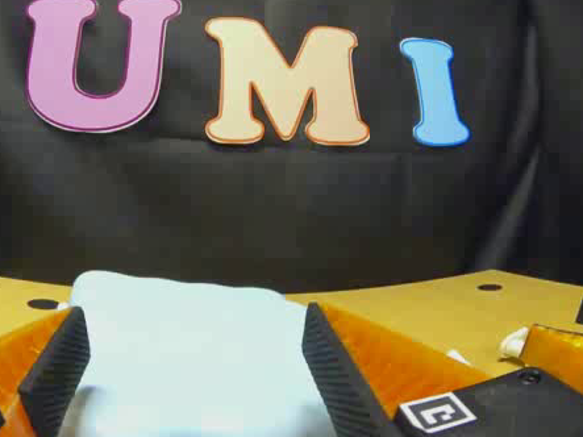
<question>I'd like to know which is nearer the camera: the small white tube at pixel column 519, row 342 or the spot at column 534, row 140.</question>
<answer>The small white tube at pixel column 519, row 342</answer>
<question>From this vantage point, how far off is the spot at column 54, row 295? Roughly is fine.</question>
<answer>64 cm</answer>
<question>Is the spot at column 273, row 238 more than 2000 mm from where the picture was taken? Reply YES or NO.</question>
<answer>NO</answer>
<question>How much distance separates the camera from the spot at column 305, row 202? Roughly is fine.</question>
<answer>83 cm</answer>
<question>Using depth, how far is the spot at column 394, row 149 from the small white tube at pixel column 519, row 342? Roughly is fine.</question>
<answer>56 cm</answer>
